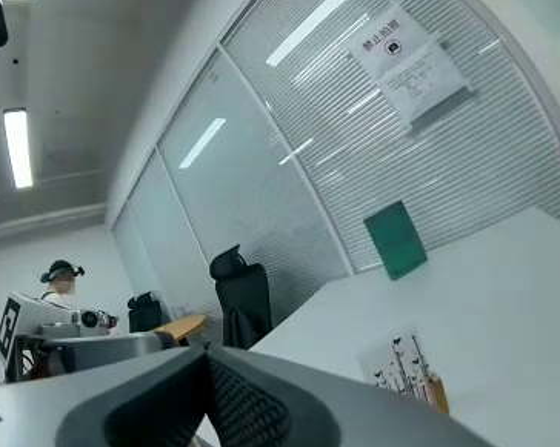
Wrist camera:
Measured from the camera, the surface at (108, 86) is 214.1 centimeters away.
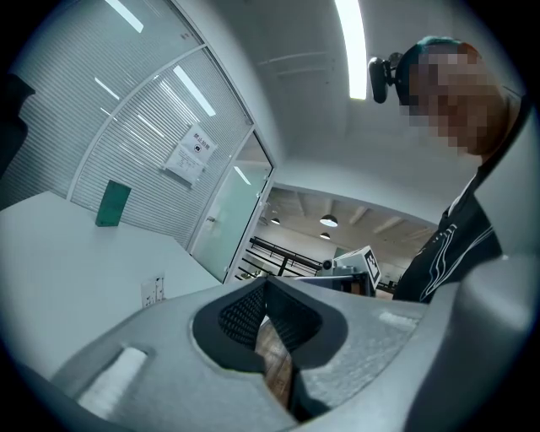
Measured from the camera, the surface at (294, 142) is 259.9 centimeters away.
